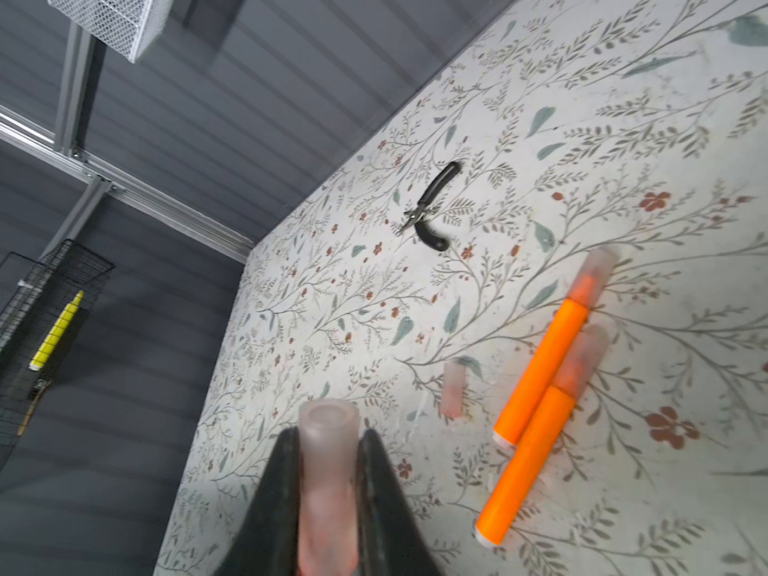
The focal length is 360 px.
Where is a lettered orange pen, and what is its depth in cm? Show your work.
Pixel: (583, 296)
Edges: (501, 445), (609, 248)
Size in the image = √((609 - 501)² + (445 - 248)²) = 225 px
Real size ≈ 13.7 cm
Depth = focal length · real size / size in the image = 360 · 13.7 / 225 = 21.9 cm
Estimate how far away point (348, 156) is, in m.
0.727
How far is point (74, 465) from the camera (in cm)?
62.9
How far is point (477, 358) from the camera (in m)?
0.285
